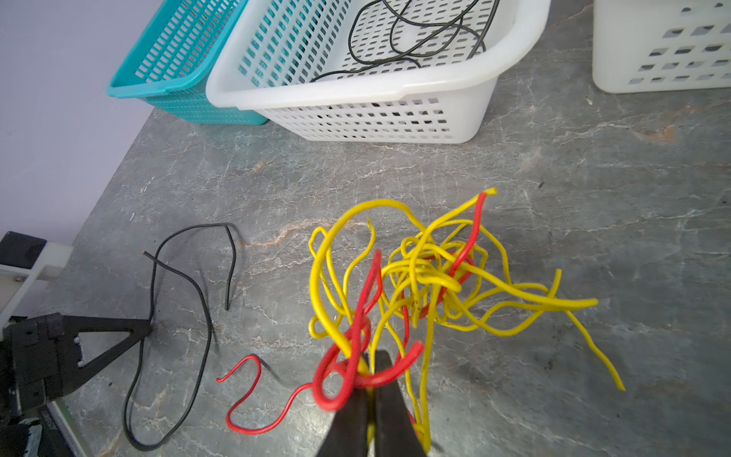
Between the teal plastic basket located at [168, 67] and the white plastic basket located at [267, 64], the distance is 0.279m.
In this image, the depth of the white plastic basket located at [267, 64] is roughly 0.269m.
